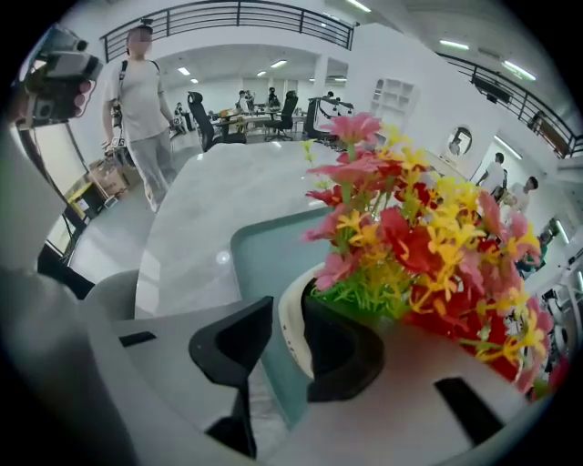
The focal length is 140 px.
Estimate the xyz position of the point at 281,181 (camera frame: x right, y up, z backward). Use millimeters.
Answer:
(-29, 135, -367)

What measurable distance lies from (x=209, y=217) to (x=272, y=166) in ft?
0.892

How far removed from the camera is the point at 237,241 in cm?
22.8

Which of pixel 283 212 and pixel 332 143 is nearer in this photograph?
pixel 283 212

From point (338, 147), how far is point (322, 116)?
983 millimetres

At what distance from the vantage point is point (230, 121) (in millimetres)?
1240

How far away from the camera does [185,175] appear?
1.237ft

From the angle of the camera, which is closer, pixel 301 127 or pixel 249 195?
pixel 249 195

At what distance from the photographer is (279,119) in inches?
103.00

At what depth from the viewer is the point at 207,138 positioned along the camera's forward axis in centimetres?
134.5

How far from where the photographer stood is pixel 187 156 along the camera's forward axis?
8.085ft

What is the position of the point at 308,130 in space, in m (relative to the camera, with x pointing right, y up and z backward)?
(0.446, 2.640, -3.145)

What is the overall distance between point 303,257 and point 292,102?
3316 millimetres

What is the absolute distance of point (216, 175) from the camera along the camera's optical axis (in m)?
0.377

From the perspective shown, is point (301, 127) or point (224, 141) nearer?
point (224, 141)

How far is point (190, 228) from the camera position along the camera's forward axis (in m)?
0.241

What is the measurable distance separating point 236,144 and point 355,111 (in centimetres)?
358.3
